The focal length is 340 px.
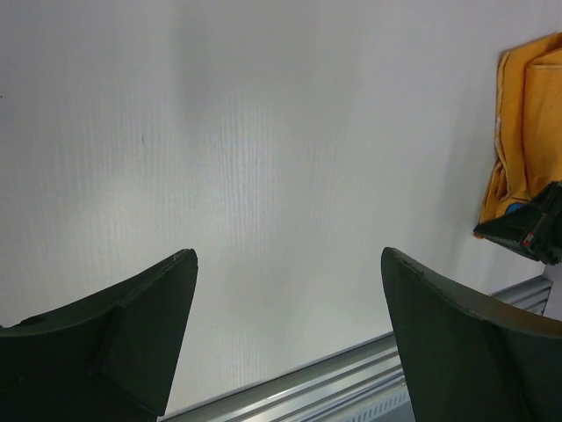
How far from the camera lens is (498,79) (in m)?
0.435

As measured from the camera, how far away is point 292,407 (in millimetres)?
436

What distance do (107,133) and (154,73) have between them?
54 mm

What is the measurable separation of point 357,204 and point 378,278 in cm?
11.6

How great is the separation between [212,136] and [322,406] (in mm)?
392

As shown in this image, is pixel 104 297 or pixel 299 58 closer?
pixel 104 297

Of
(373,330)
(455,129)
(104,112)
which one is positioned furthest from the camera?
(373,330)

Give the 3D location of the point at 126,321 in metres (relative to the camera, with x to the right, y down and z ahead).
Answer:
(-0.040, 0.028, 0.086)

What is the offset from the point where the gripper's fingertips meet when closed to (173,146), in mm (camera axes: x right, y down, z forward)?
(-89, -70, 118)

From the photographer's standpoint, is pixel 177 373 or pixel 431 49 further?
pixel 431 49

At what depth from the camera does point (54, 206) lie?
0.240m

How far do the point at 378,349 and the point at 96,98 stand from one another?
46.0 centimetres

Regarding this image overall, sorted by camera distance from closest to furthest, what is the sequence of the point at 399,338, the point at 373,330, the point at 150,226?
the point at 399,338 → the point at 150,226 → the point at 373,330

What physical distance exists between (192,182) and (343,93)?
16.6 centimetres

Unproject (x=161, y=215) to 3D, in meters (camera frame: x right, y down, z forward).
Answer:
(-0.102, 0.003, 0.280)

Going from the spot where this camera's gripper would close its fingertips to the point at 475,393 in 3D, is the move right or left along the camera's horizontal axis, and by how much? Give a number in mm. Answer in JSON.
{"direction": "right", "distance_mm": 40}

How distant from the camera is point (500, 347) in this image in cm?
6.4

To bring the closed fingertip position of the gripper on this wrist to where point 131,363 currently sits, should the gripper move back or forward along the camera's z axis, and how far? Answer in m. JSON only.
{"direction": "back", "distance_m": 0.061}

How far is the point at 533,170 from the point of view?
508 millimetres

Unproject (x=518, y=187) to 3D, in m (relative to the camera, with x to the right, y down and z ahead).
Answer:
(0.351, -0.036, 0.511)

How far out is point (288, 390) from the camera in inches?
16.63

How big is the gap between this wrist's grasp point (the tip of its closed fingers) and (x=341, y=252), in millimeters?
250

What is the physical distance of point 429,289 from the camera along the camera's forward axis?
0.314 ft

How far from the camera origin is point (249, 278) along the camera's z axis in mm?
341

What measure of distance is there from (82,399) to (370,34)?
350mm

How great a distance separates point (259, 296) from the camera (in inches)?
13.92

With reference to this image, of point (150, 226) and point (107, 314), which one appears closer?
point (107, 314)
